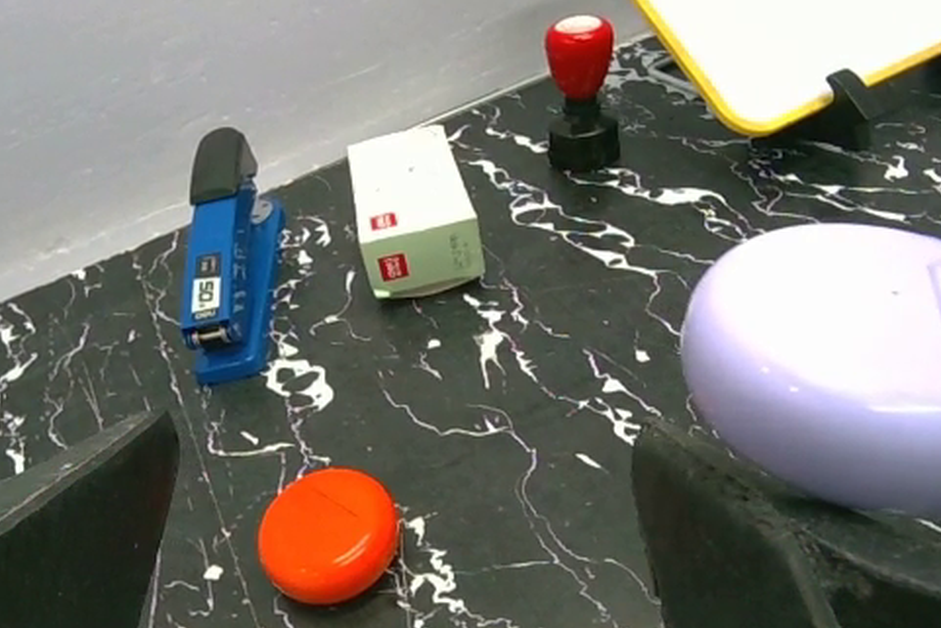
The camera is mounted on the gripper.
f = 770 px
Q1. Relative to my fingertips, how far to the side is the lavender charging case seen at (x=855, y=357)? Measure in cm. Roughly is fine.
A1. 6 centimetres right

